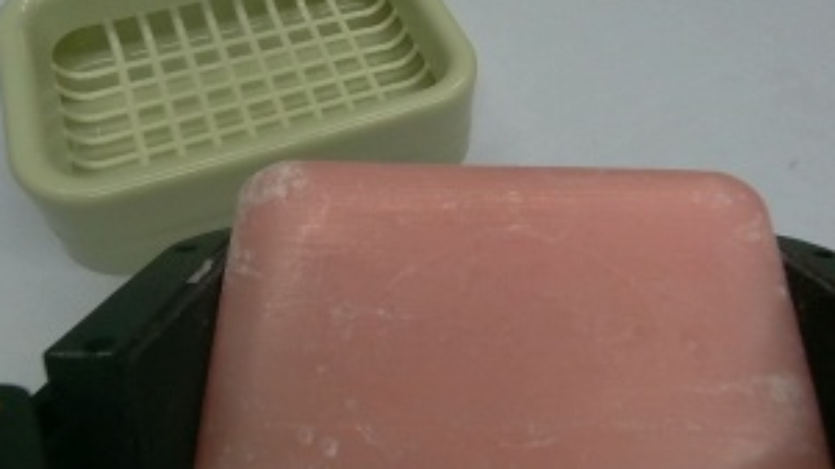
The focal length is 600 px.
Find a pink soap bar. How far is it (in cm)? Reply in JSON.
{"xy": [511, 387], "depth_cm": 6.8}
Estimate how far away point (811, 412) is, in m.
0.070
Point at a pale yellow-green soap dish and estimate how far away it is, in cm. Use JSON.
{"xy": [206, 65], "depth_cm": 18.1}
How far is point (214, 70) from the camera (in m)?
0.181
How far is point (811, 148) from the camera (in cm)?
20.8
